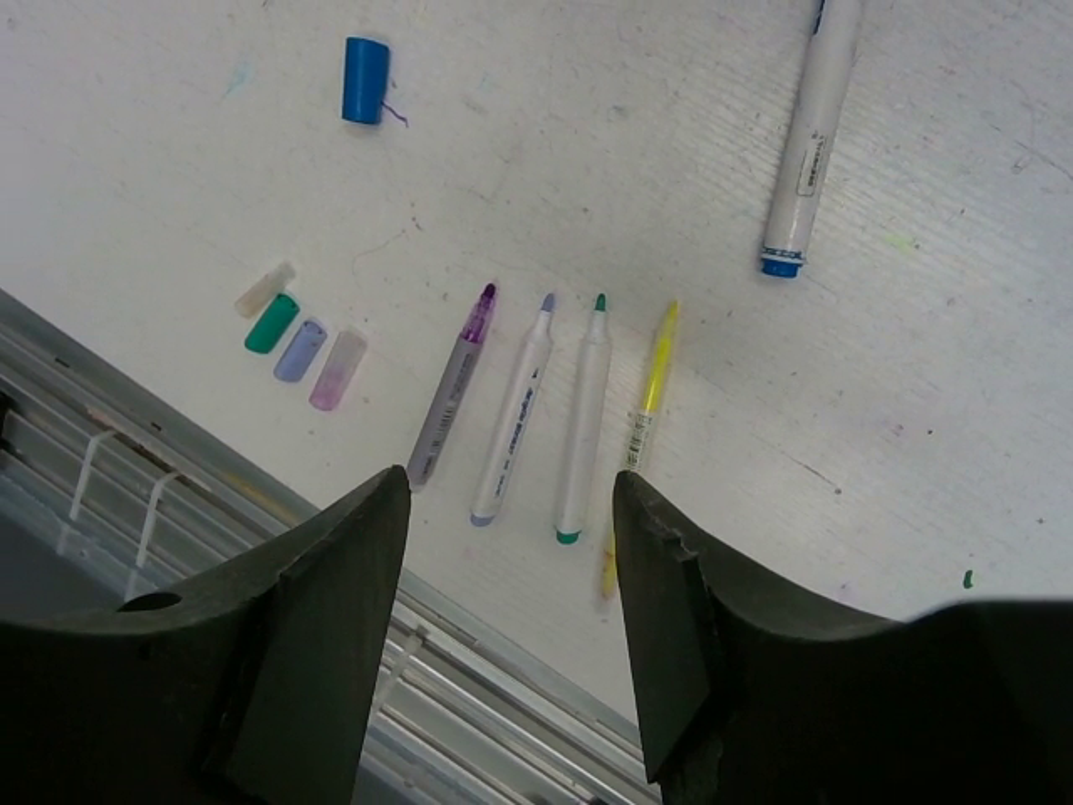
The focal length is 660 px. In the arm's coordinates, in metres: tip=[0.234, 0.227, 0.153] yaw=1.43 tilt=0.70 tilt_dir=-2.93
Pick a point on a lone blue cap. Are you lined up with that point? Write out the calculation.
Lone blue cap: at (364, 79)
Going straight down, the gripper lands at: (614, 377)
Offset right in the picture ≈ -0.102 m
Offset up in the picture ≈ 0.120 m
Picture right, in the arm's axes = (cos(yaw), sin(yaw)) = (cos(1.43), sin(1.43)) = (0.140, 0.990)
Picture up, in the arm's axes = (-sin(yaw), cos(yaw)) = (-0.990, 0.140)
Move = offset right × picture right + offset up × picture up = -0.102 × (0.140, 0.990) + 0.120 × (-0.990, 0.140) = (-0.133, -0.084) m
New position = tip + move = (0.234, 0.227) + (-0.133, -0.084) = (0.101, 0.143) m
Distance to move = √((-0.133)² + (-0.084)²) = 0.157 m
Lined up (within 0.02 m)? 0.157 ≥ 0.02, so no
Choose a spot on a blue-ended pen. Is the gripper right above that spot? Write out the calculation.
Blue-ended pen: at (805, 151)
Going straight down, the gripper lands at: (614, 377)
Offset right in the picture ≈ 0.067 m
Offset up in the picture ≈ 0.087 m
Picture right, in the arm's axes = (cos(yaw), sin(yaw)) = (cos(1.43), sin(1.43)) = (0.140, 0.990)
Picture up, in the arm's axes = (-sin(yaw), cos(yaw)) = (-0.990, 0.140)
Move = offset right × picture right + offset up × picture up = 0.067 × (0.140, 0.990) + 0.087 × (-0.990, 0.140) = (-0.077, 0.079) m
New position = tip + move = (0.234, 0.227) + (-0.077, 0.079) = (0.157, 0.306) m
Distance to move = √((-0.077)² + 0.079²) = 0.110 m
Lined up (within 0.02 m)? 0.110 ≥ 0.02, so no
